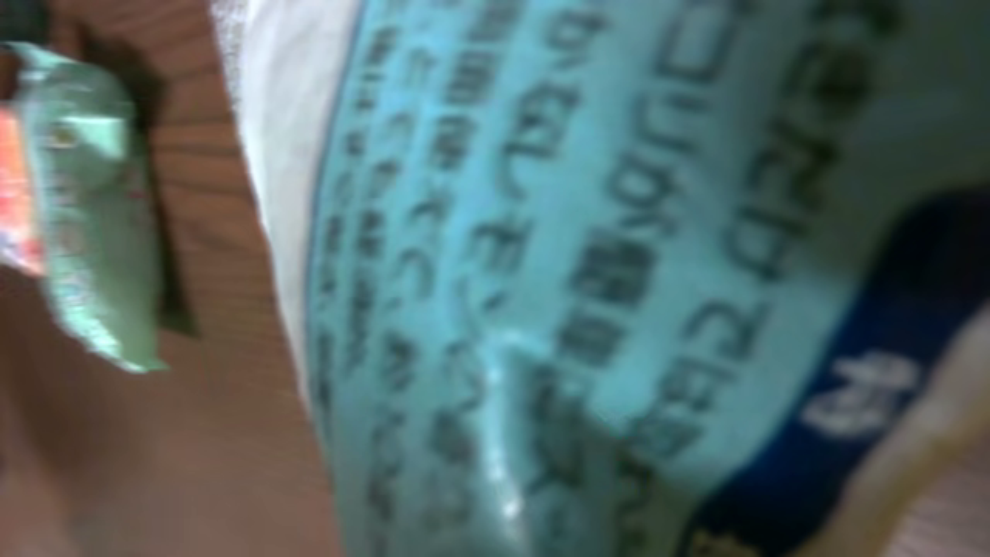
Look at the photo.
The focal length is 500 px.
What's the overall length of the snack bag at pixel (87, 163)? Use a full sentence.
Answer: End to end, the snack bag at pixel (87, 163) spans about 116 mm.
